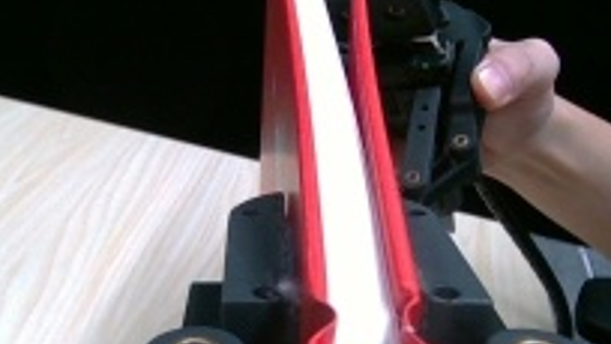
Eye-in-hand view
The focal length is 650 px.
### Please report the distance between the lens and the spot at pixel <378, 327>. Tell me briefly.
From where the picture was taken, the spot at pixel <378, 327> is about 68 mm away.

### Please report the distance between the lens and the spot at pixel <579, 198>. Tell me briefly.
From where the picture was taken, the spot at pixel <579, 198> is about 407 mm away.

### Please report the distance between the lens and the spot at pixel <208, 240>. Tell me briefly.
From where the picture was taken, the spot at pixel <208, 240> is about 495 mm away.

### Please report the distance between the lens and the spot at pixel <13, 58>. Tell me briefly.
From where the picture was taken, the spot at pixel <13, 58> is about 1532 mm away.

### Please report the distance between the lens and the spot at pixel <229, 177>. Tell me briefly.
From where the picture was taken, the spot at pixel <229, 177> is about 584 mm away.

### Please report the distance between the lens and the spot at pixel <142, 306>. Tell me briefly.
From where the picture was taken, the spot at pixel <142, 306> is about 418 mm away.

